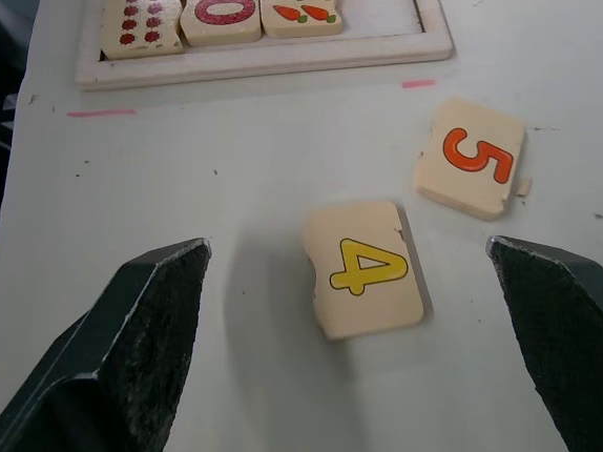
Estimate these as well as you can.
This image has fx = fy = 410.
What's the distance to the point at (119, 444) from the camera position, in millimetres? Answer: 61 millimetres
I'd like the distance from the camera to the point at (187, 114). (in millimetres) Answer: 136 millimetres
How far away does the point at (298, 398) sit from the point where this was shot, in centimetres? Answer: 10.1 centimetres
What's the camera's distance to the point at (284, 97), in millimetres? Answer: 137 millimetres
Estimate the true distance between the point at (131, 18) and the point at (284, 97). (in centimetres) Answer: 6.3 centimetres
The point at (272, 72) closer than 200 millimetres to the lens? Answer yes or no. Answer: Yes
